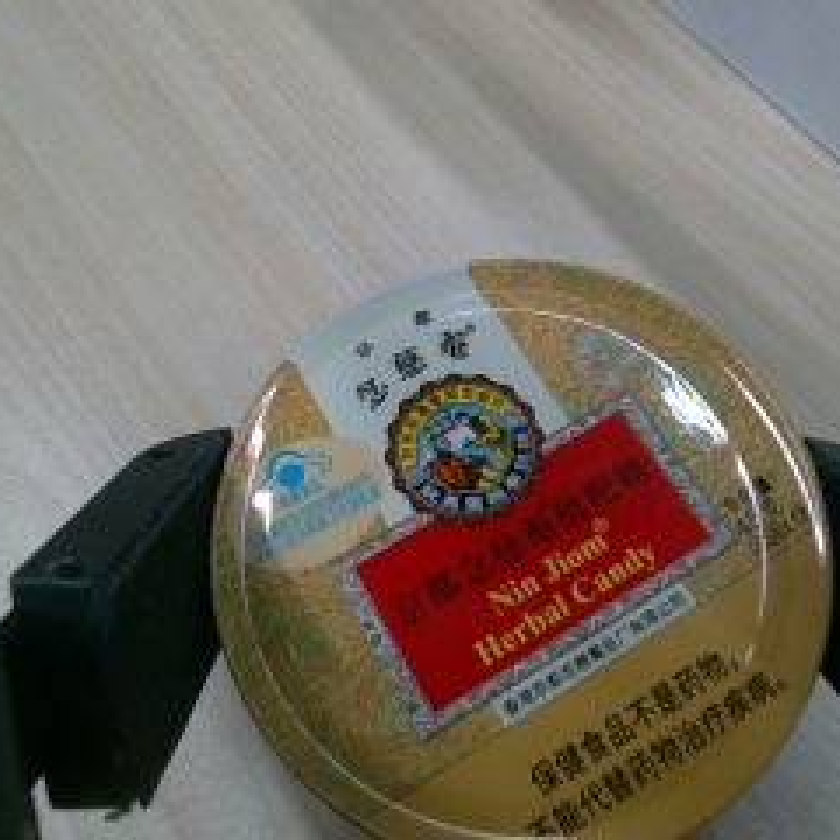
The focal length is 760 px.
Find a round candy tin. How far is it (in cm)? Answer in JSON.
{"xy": [526, 572], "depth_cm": 7.2}
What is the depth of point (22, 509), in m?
0.130
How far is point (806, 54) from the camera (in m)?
0.160
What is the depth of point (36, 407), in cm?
13.6
